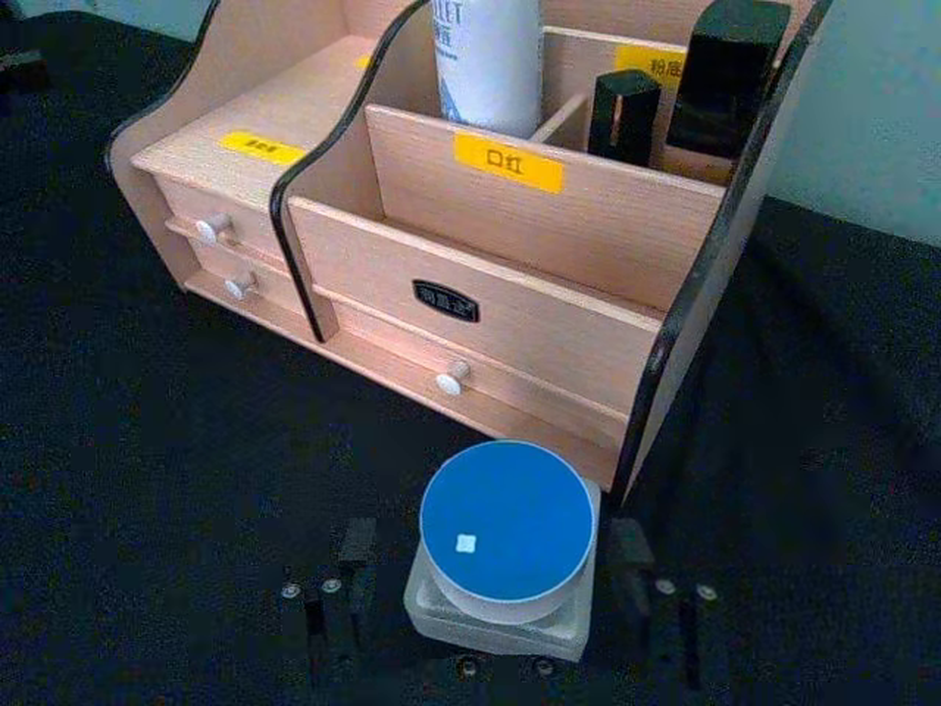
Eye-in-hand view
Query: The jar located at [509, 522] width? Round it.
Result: 2 in
